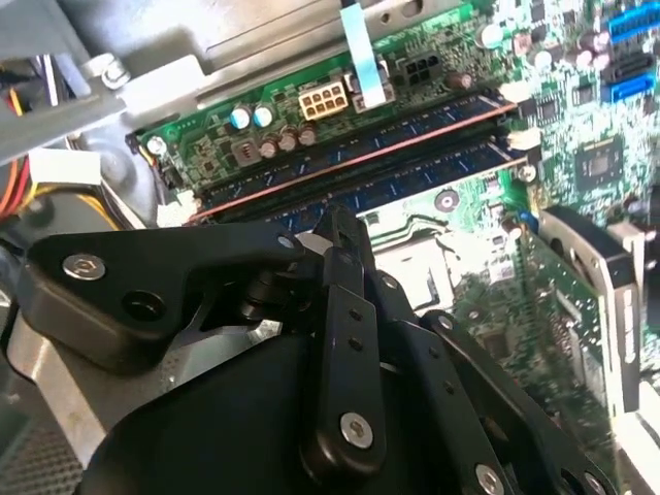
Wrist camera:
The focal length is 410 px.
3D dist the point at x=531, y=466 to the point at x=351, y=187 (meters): 0.131
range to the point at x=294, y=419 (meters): 0.067
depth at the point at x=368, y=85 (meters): 0.154
